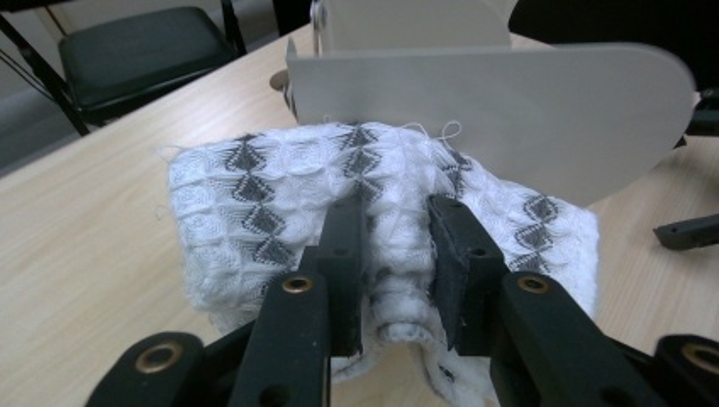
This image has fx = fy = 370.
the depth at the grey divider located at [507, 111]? 12 centimetres.
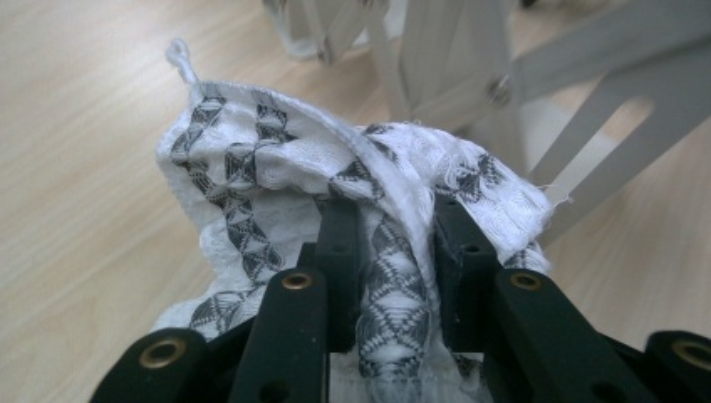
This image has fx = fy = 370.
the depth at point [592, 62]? 12 centimetres.
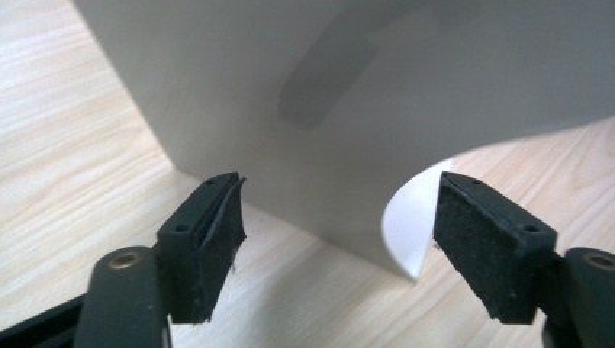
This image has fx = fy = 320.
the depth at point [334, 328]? 14 centimetres.
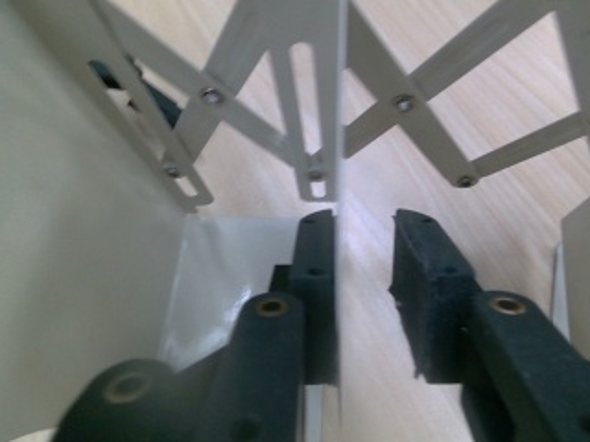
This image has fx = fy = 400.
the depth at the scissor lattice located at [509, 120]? 24 centimetres.
